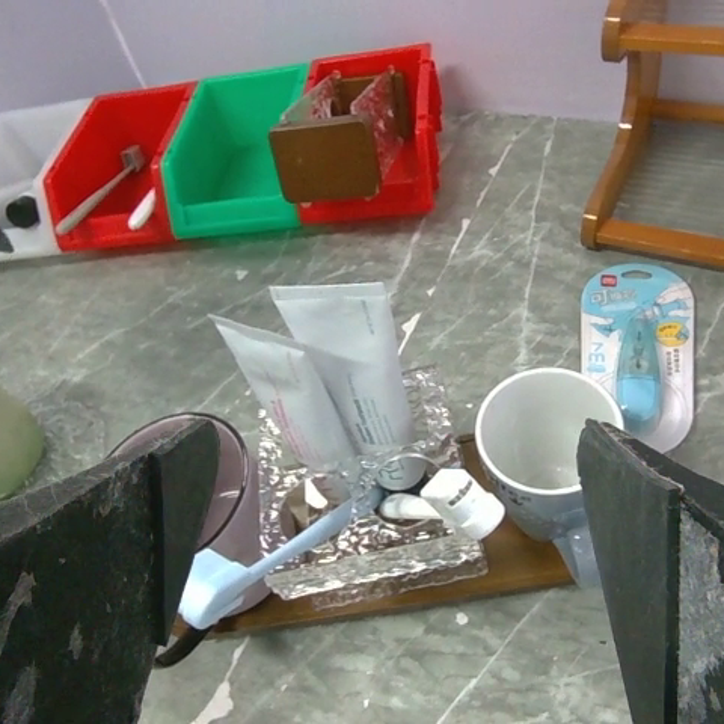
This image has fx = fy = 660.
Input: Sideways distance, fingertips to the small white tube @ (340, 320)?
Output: left: 0.029 meters
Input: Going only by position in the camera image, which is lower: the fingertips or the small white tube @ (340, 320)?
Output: the fingertips
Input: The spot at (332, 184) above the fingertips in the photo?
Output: yes
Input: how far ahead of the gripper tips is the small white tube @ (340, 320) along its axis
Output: ~0.109 meters
